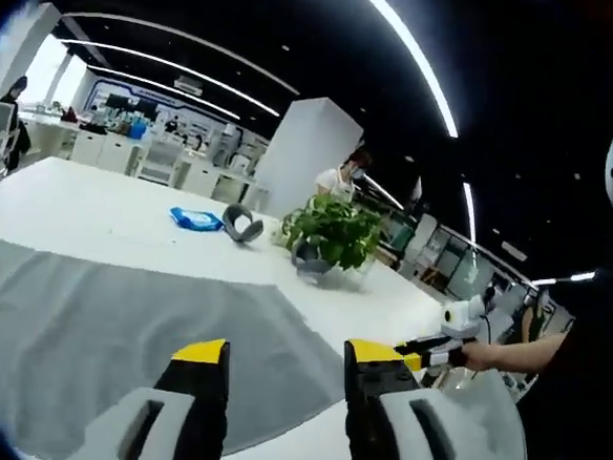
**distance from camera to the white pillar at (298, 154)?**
Roughly 3.35 metres.

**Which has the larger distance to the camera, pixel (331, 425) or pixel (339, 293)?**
Pixel (339, 293) sits farther back.

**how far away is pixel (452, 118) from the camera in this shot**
Somewhere near 1.86 metres.

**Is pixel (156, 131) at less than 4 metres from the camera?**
Yes.

